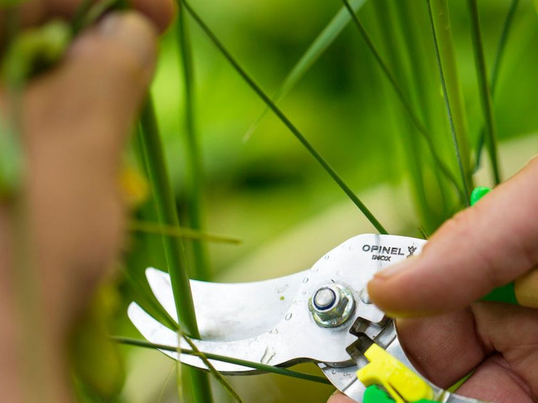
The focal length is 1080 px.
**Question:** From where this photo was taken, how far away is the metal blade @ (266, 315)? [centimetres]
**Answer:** 37.4 cm

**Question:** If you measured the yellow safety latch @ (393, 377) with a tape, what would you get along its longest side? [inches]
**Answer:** 1.0 in

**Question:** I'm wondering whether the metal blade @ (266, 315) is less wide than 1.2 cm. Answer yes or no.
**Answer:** no

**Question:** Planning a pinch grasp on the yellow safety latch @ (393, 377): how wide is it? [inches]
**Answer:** 0.4 in

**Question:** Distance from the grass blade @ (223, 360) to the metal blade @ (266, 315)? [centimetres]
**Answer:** 3.7 cm

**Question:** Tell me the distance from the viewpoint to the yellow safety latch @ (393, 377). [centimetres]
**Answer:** 34.0 cm

